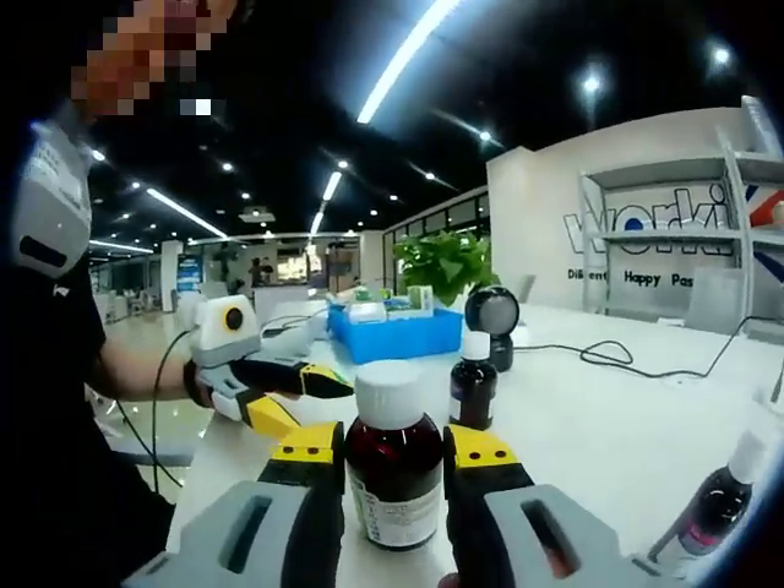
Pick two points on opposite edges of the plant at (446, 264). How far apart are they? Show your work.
True span: about 21.1 cm
Edges: (438, 234), (455, 298)
Span in the image = sqrt((455 - 438)^2 + (298 - 234)^2) = 66 px
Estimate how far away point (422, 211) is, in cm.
576.2
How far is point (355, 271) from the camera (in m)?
6.185
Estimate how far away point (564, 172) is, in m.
2.302
